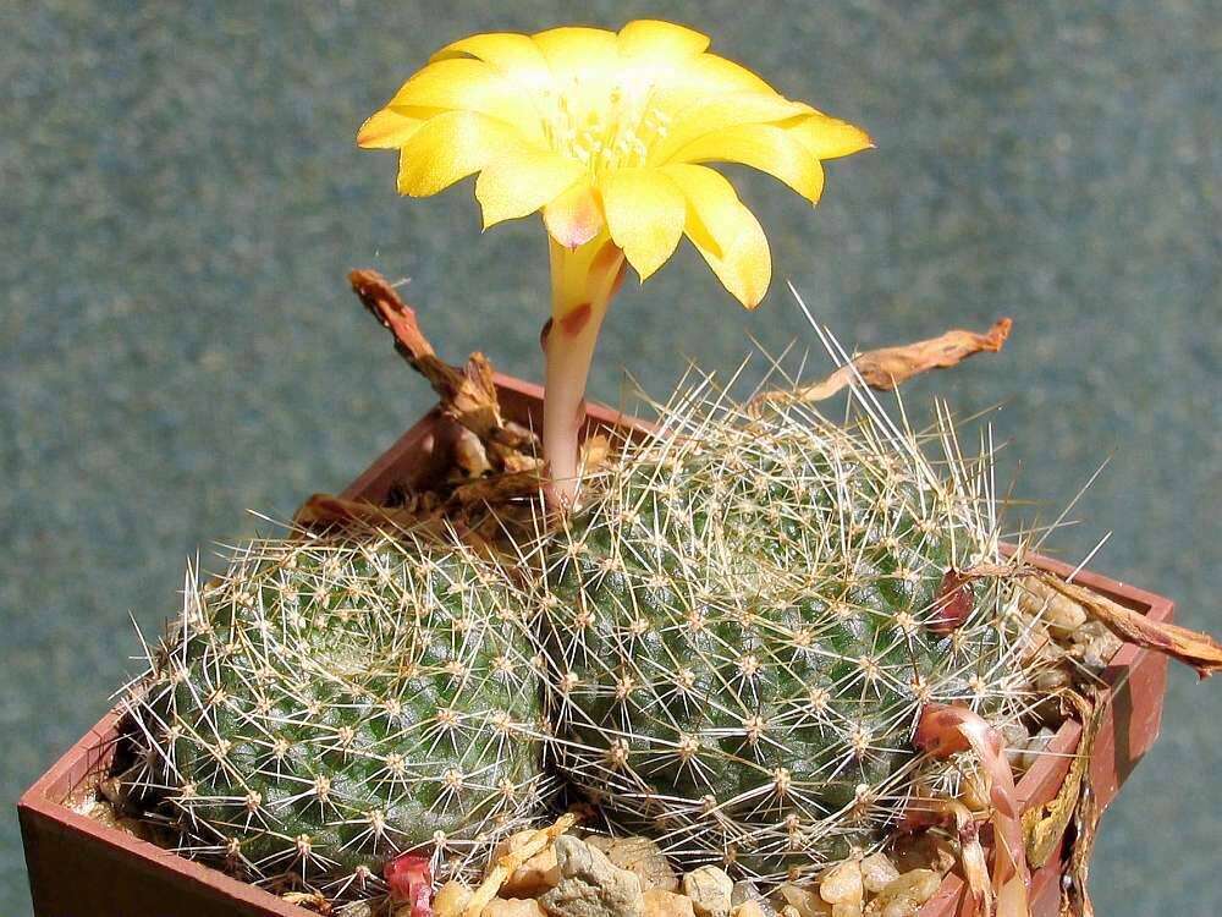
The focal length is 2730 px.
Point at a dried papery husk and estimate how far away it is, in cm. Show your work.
Position in the image: (898, 364)
Edge pixels: (749, 406), (1008, 330)
Size in pixels = sqrt((1008 - 749)**2 + (406 - 330)**2) = 270 px
Physical size ~ 2.2 cm
Depth = focal length * physical size / size in pixels = 2730 * 2.2 / 270 = 22.2 cm
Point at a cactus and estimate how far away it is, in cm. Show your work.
Position in the image: (771, 627)
Edge pixels: (592, 792), (958, 459)
Size in pixels = sqrt((958 - 592)**2 + (792 - 459)**2) = 495 px
Physical size ~ 3.5 cm
Depth = focal length * physical size / size in pixels = 2730 * 3.5 / 495 = 19.3 cm
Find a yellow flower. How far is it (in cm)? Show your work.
Position in the image: (611, 141)
Edge pixels: (384, 108), (868, 144)
Size in pixels = sqrt((868 - 384)**2 + (144 - 108)**2) = 485 px
Physical size ~ 3.3 cm
Depth = focal length * physical size / size in pixels = 2730 * 3.3 / 485 = 18.6 cm
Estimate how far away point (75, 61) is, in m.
0.292
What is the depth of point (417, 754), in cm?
18.7
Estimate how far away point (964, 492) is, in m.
0.205
